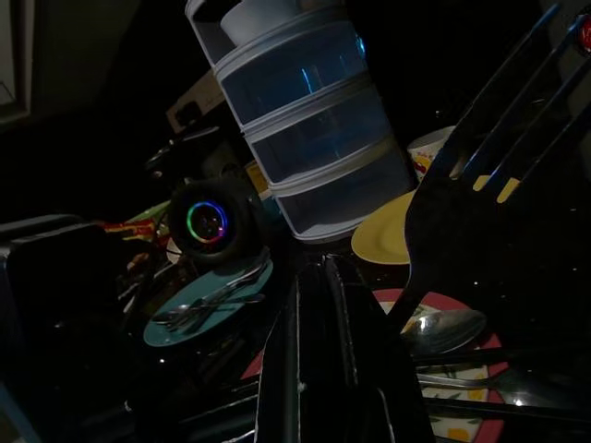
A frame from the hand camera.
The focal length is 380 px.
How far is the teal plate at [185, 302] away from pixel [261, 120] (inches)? 12.3in.
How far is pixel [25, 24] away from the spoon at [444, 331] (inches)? 39.9in.
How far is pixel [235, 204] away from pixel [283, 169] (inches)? 3.9in.
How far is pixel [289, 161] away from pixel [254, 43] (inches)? 7.1in.
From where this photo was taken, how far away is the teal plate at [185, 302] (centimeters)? 59.7cm.
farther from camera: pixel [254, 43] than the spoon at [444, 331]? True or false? True.
